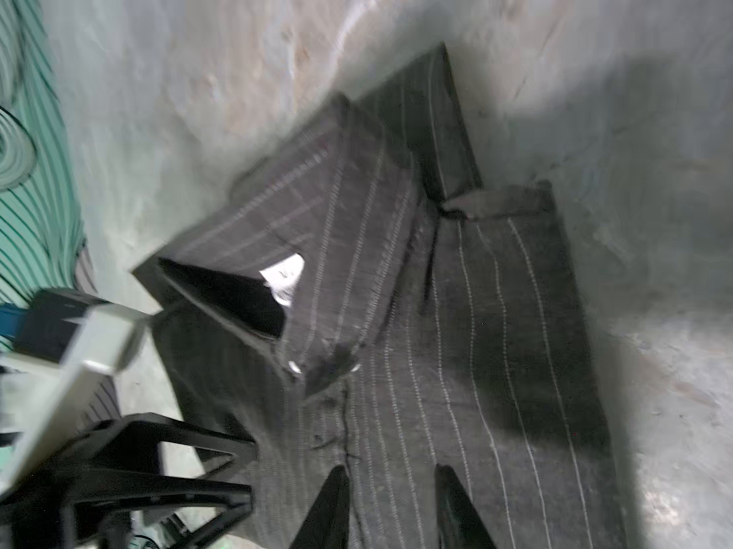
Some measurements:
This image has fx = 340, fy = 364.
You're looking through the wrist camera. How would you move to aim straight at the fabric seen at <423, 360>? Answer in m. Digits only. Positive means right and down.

[0.017, -0.002]

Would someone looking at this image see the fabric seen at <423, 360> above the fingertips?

yes

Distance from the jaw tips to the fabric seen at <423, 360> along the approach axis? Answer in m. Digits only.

0.050

